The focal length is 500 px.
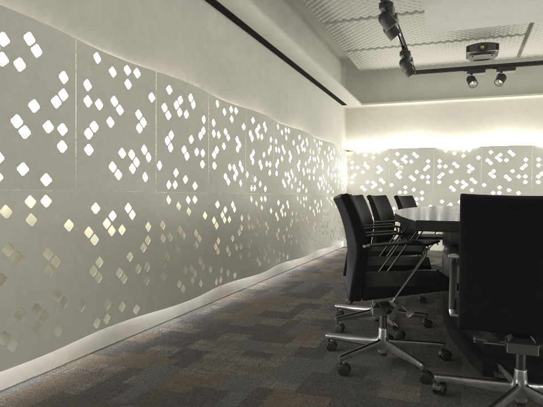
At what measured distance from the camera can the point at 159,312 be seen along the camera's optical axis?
2.86m

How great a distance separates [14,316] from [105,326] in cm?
56

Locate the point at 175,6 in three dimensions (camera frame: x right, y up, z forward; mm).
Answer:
(-573, 1170, 2966)

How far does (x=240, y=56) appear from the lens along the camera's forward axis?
3.84 m

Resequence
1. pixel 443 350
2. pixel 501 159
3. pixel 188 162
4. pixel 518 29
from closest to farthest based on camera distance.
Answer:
pixel 443 350
pixel 188 162
pixel 518 29
pixel 501 159

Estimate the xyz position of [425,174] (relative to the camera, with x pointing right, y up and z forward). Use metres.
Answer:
(2.10, 0.40, 6.76)

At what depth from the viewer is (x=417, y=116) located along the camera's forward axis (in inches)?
272

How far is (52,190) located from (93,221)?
0.26 meters

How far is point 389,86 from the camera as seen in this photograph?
7052 mm

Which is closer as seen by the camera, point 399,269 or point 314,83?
point 399,269

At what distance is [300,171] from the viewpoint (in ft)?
16.8

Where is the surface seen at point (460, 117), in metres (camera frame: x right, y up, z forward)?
(2.56, 1.17, 6.72)

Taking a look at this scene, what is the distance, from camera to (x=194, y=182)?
311 cm

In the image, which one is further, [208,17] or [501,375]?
[208,17]

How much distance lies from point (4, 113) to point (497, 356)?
214cm

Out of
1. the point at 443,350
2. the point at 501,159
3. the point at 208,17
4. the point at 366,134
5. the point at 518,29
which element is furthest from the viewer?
the point at 366,134

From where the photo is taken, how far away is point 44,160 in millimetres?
1997

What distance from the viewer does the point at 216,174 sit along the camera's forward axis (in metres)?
3.35

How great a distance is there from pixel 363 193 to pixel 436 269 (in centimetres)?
251

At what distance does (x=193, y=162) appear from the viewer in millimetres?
3082

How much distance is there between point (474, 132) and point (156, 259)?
5.33 meters

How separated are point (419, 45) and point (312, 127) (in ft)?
5.15

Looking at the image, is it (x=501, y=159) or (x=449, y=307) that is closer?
(x=449, y=307)
